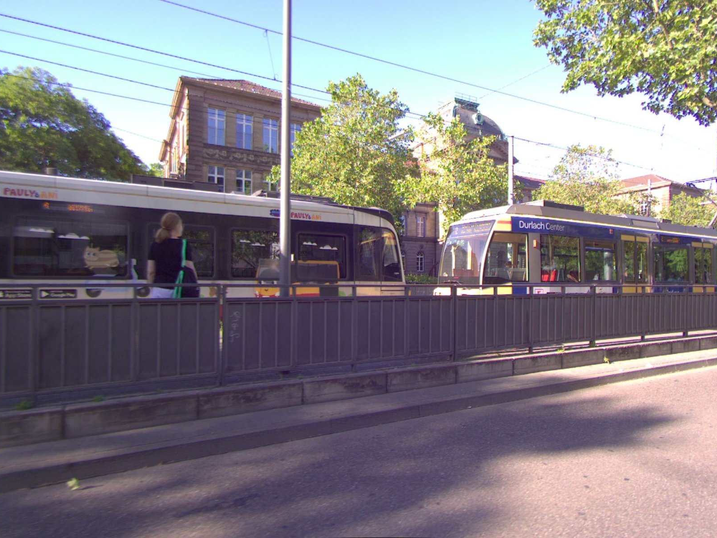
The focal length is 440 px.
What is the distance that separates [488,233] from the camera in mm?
11234

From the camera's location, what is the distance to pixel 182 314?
4143mm

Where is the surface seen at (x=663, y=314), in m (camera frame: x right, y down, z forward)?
(5.66, 0.80, 7.85)

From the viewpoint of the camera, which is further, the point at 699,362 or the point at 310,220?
the point at 310,220

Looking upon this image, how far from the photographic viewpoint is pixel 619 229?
13317 millimetres

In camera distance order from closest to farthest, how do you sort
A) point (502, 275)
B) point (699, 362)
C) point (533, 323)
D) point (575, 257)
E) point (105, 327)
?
point (105, 327), point (533, 323), point (699, 362), point (502, 275), point (575, 257)

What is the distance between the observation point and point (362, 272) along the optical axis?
12.7m

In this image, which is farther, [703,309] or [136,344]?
[703,309]

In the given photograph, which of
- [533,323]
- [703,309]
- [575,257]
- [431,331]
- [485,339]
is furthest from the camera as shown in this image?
[575,257]

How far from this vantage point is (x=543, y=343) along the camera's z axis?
6.34 m

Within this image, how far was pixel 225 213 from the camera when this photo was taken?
1097cm

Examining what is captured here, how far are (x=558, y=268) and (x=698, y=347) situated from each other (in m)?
4.33

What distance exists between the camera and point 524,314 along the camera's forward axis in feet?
20.5

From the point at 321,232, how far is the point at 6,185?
6.68m

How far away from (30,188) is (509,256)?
42.2 feet

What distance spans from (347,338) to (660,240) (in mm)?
14175

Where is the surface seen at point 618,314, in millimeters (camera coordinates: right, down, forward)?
(4399, 741, 7204)

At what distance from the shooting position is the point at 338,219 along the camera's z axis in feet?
40.6

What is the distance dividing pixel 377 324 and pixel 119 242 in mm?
7370

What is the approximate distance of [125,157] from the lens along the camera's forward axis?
37036 mm

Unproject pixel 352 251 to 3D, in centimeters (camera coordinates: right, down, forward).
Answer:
(-16, -47, 1279)

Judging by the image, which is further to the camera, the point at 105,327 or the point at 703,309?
the point at 703,309

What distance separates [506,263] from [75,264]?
11.7 metres
